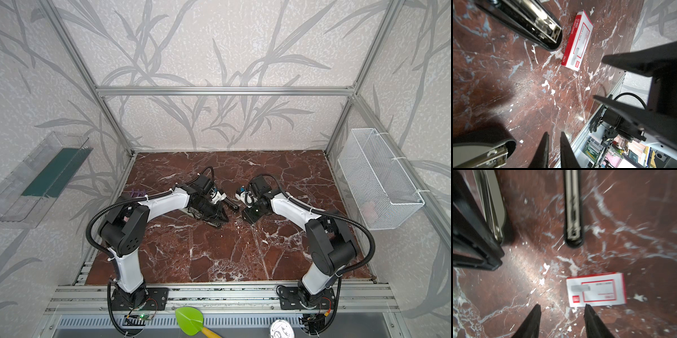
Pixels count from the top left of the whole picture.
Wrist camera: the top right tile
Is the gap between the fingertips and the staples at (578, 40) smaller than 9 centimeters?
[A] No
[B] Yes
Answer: [A]
